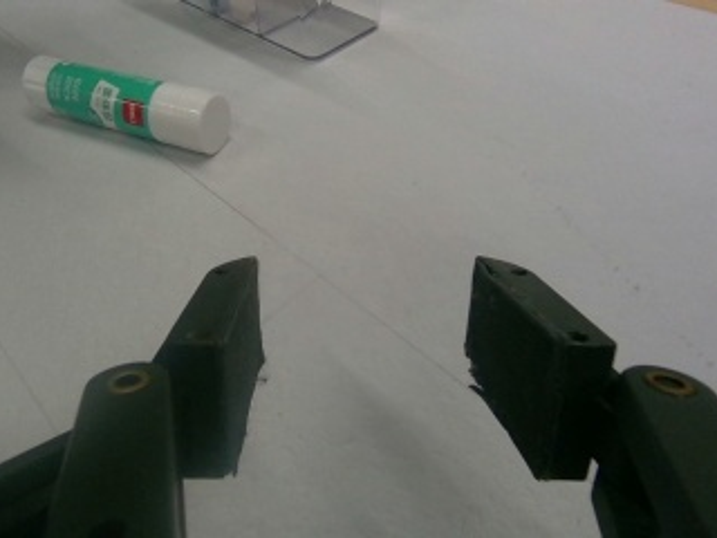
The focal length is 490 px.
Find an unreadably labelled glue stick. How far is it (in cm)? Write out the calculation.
Position in the image: (175, 115)
Edge pixels: (119, 129), (133, 76)
Size in the image = √((133 − 119)² + (129 − 76)²) = 55 px
Actual size ≈ 2.3 cm
Distance from the camera = focal length × actual size / size in the image = 490 × 2.3 / 55 = 20.5 cm
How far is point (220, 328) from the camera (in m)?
0.075
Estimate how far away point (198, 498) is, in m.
0.127
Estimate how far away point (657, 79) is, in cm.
24.6
